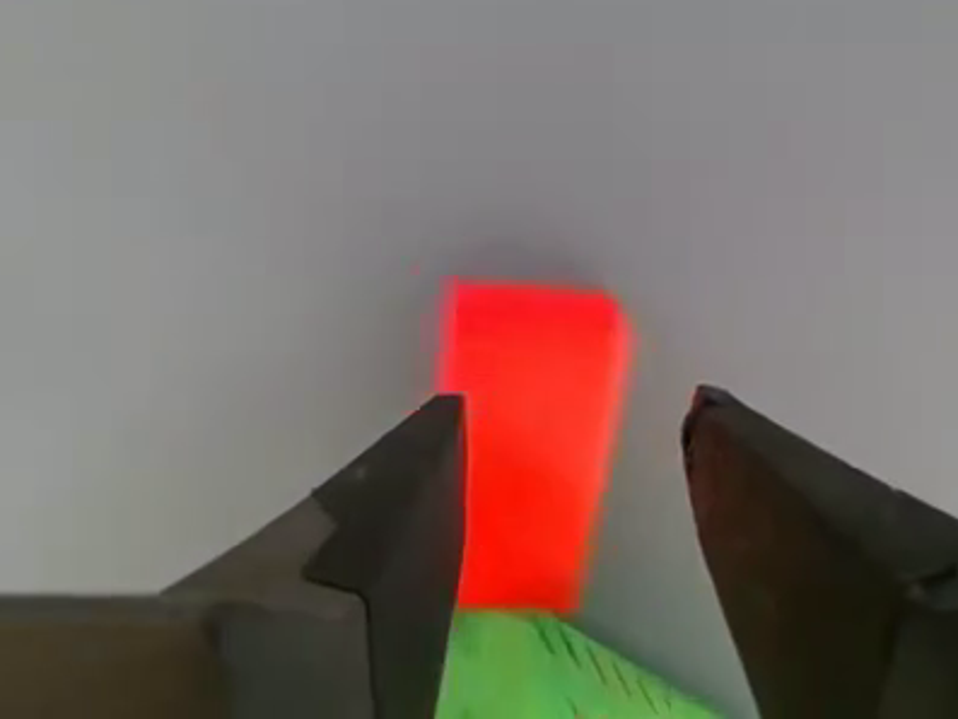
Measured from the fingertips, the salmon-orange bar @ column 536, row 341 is 0.028 meters away.
